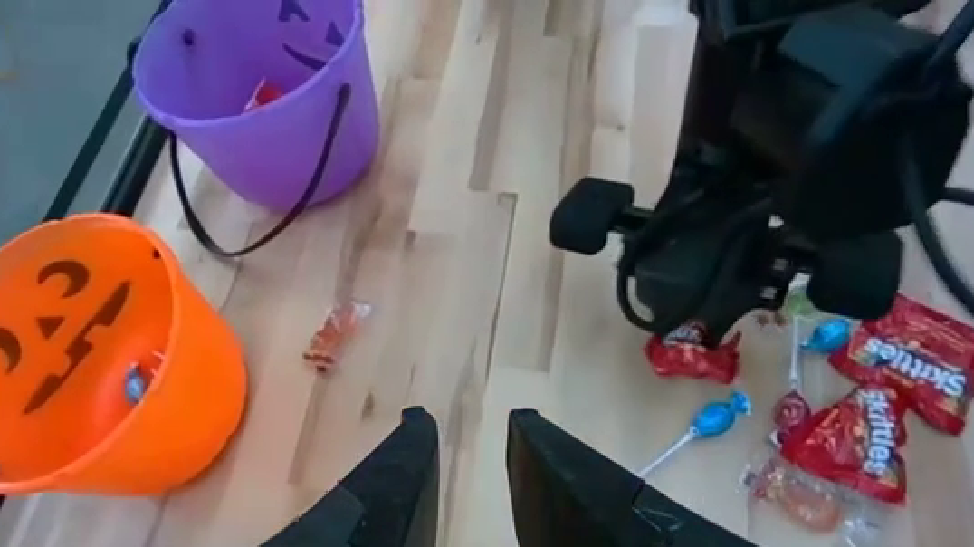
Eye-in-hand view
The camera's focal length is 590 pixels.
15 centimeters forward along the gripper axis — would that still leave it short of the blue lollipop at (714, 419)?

Yes

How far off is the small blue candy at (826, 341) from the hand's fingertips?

Roughly 38.1 centimeters

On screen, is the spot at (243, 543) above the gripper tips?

No

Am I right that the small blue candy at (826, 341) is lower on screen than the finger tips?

No

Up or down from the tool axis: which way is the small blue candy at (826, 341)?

Down

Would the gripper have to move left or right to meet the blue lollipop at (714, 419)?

Right

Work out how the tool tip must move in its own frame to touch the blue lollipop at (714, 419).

Right by 18.1 centimeters; down by 12.8 centimeters; forward by 24.2 centimeters

